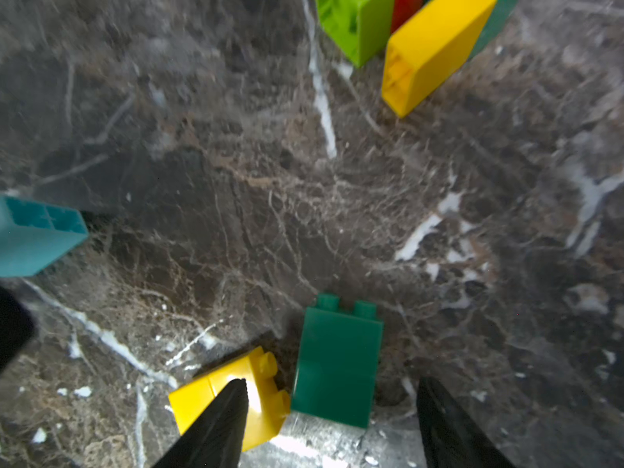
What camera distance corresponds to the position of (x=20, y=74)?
0.17 m

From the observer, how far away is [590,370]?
0.10 metres

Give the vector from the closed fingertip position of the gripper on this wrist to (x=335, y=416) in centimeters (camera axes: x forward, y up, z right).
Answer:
(0.9, -1.5, 0.3)

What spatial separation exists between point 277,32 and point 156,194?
10.0 centimetres

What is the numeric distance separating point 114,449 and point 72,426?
1.00 inches

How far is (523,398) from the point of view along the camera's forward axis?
0.10 meters

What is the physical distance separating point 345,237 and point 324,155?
0.127 ft

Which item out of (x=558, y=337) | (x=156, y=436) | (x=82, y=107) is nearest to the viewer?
(x=558, y=337)

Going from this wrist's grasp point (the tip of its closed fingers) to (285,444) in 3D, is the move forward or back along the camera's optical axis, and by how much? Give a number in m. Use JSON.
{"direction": "forward", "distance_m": 0.025}

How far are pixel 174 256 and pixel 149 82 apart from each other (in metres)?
0.09

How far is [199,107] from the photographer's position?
0.470 feet

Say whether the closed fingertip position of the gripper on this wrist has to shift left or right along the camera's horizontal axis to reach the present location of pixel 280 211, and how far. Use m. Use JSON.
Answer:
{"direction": "left", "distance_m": 0.022}

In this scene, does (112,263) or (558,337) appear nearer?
(558,337)

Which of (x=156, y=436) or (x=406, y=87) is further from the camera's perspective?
(x=156, y=436)

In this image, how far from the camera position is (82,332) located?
0.14 metres

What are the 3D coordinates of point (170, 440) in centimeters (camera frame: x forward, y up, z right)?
(12.7, -9.2, -6.7)

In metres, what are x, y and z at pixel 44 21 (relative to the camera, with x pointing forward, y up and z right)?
(0.166, 0.115, -0.155)

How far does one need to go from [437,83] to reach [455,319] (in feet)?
0.32

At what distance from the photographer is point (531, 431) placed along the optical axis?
0.10 m

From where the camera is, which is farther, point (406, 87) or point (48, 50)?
point (48, 50)

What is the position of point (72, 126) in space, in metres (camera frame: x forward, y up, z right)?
(0.155, 0.055, -0.132)

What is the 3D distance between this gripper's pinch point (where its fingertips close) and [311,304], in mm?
37

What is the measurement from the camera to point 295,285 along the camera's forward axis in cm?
12.5

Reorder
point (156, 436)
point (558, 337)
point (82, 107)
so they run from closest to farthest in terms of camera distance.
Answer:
point (558, 337), point (156, 436), point (82, 107)

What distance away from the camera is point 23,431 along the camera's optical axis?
0.462ft

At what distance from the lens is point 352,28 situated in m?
0.12

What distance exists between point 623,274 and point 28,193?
0.29m
